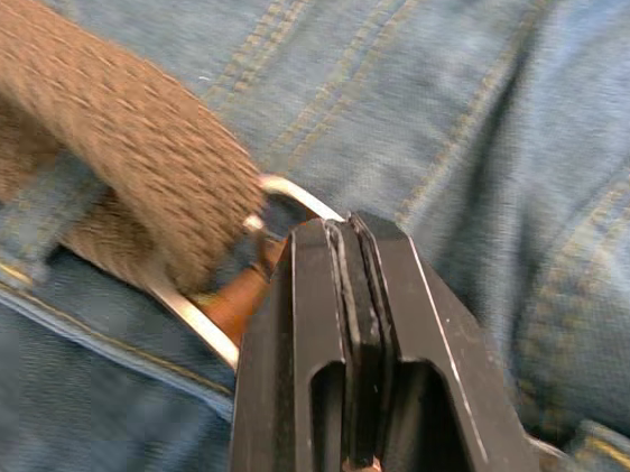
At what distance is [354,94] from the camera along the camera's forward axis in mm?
134

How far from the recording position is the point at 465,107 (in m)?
0.129

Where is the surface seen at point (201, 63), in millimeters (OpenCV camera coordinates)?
(-37, -57, 142)

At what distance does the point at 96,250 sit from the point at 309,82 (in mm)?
80

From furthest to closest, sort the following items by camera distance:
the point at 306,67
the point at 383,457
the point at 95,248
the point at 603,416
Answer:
the point at 306,67 > the point at 95,248 > the point at 603,416 > the point at 383,457

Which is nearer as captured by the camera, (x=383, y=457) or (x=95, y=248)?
(x=383, y=457)

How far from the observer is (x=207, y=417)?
10.1 cm

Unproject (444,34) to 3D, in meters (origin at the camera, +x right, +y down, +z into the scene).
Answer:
(0.041, -0.064, 0.138)

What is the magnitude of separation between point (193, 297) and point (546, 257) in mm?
85

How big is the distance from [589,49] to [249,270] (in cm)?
12.5

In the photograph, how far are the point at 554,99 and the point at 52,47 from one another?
13.5cm

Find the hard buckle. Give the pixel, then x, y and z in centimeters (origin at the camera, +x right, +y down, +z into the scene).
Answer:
[242, 295], at (-1.6, 1.3, 10.0)

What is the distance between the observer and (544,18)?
13.7 centimetres

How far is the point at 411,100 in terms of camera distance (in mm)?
131

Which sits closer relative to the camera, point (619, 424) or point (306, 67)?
point (619, 424)

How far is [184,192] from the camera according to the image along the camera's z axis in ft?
0.298

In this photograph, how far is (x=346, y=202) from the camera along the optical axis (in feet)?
0.385

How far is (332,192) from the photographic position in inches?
4.69
